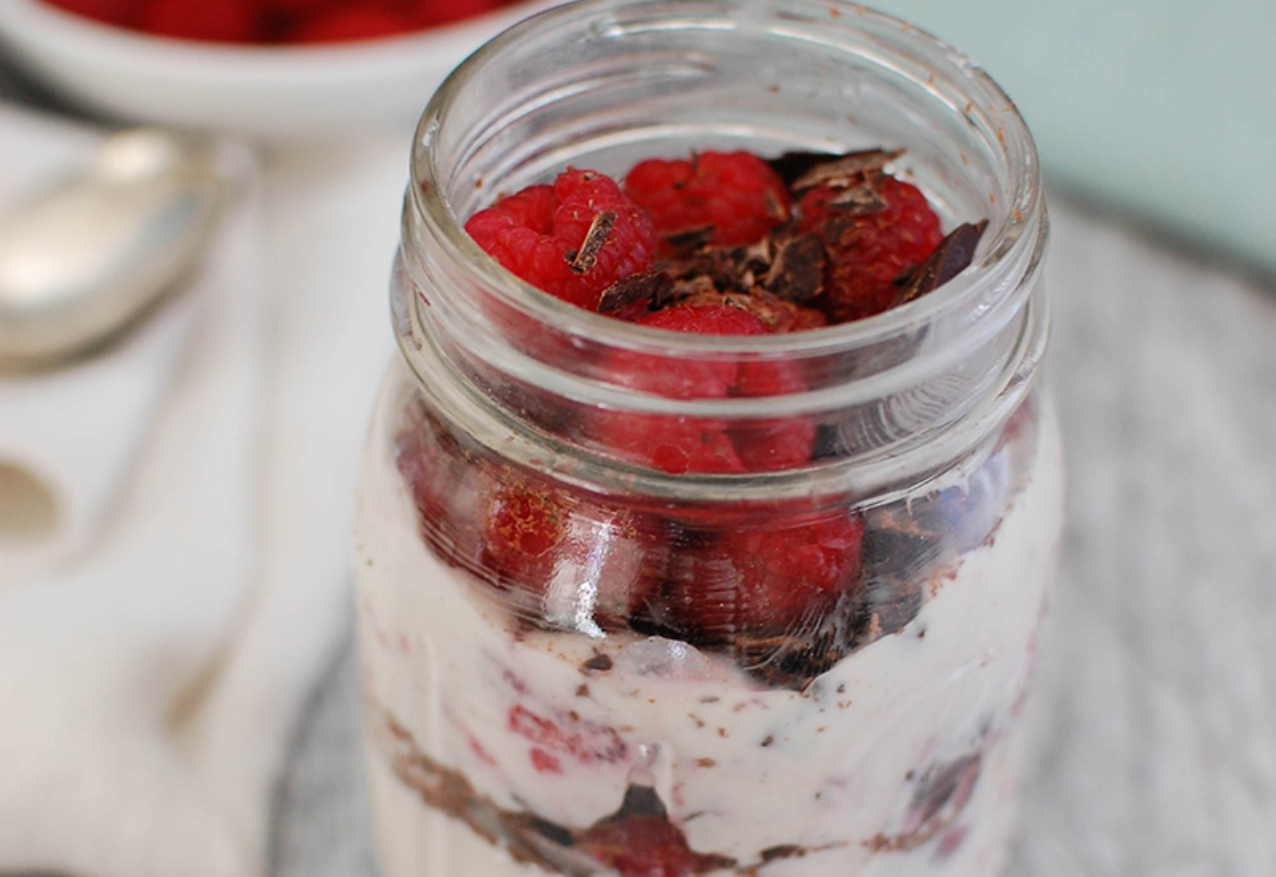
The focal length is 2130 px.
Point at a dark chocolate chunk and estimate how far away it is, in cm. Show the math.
Location: (819, 158)
Endpoints: (771, 168), (898, 153)
Size in the image = √((898 − 771)² + (168 − 153)²) = 128 px
Actual size ≈ 1.5 cm
Distance from the camera = focal length × actual size ÷ size in the image = 2130 × 1.5 ÷ 128 = 25.0 cm
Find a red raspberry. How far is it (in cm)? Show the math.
Location: (761, 574)
Endpoints: (654, 606), (860, 546)
Size in the image = √((860 − 654)² + (606 − 546)²) = 215 px
Actual size ≈ 2.2 cm
Distance from the camera = focal length × actual size ÷ size in the image = 2130 × 2.2 ÷ 215 = 21.8 cm
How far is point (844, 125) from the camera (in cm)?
26.3
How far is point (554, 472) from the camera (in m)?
0.219
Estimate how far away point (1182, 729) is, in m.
0.331
